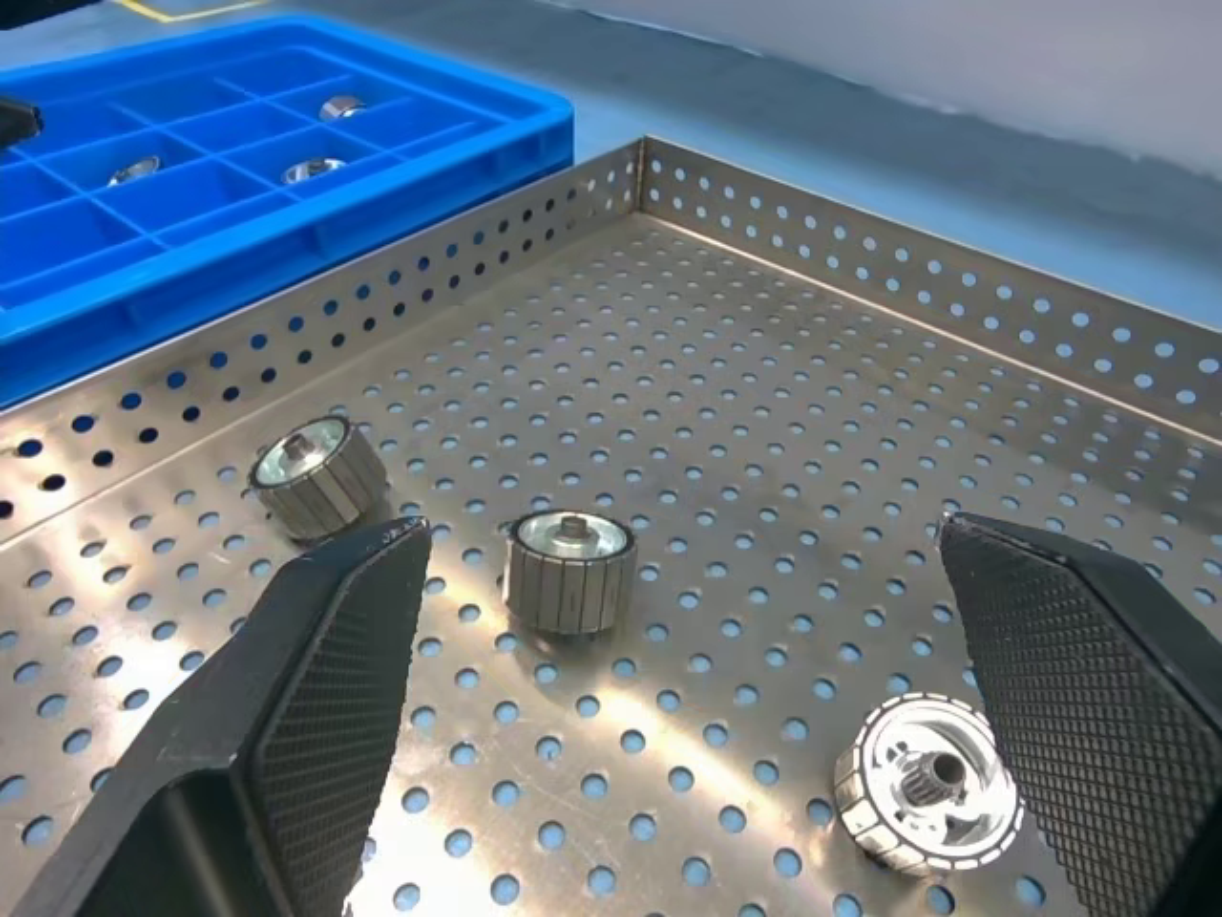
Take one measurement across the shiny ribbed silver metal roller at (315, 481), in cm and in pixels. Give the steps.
Actual size ≈ 3.6 cm
Edge pixels: (272, 510), (369, 446)
Size in the image = √((369 − 272)² + (510 − 446)²) = 116 px
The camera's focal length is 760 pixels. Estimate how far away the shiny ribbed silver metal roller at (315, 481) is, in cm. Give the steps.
Depth = focal length × actual size ÷ size in the image = 760 × 3.6 ÷ 116 = 23.6 cm
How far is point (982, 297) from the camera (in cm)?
33.7
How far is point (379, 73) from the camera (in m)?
0.446
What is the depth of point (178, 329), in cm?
27.3
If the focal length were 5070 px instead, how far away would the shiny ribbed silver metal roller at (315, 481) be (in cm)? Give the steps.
Depth = focal length × actual size ÷ size in the image = 5070 × 3.6 ÷ 116 = 157.3 cm
